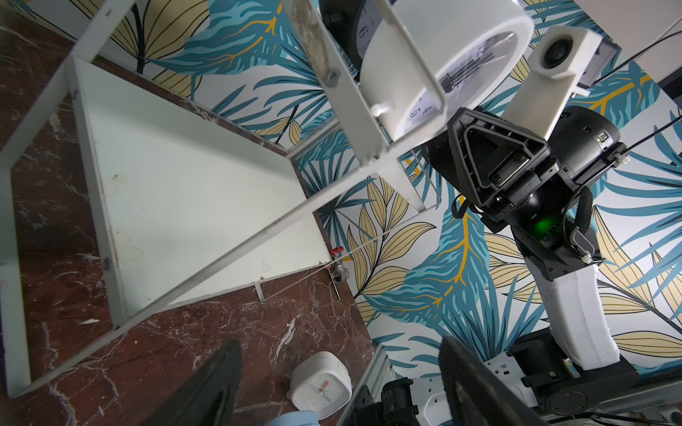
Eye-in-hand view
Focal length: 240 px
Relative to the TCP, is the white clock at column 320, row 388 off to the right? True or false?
False.

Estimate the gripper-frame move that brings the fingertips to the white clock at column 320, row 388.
Left by 3.3 centimeters, down by 34.3 centimeters, forward by 17.1 centimeters.

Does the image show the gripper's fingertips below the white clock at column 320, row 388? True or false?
False.

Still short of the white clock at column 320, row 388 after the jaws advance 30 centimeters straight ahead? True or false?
False.

